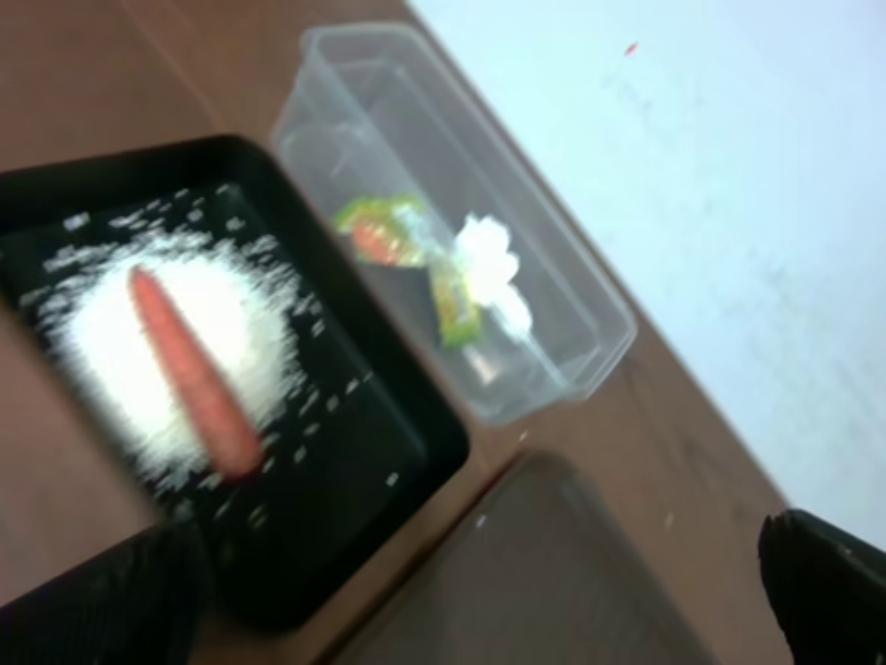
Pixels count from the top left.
The black tray at (384, 453) lies at roughly 40.6 cm from the camera.
The orange carrot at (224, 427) lies at roughly 32.2 cm from the camera.
The arm's lateral step to align the jaws with the black tray at (384, 453) is 6.4 cm to the left.
Horizontally, the orange carrot is offset from the gripper to the left.
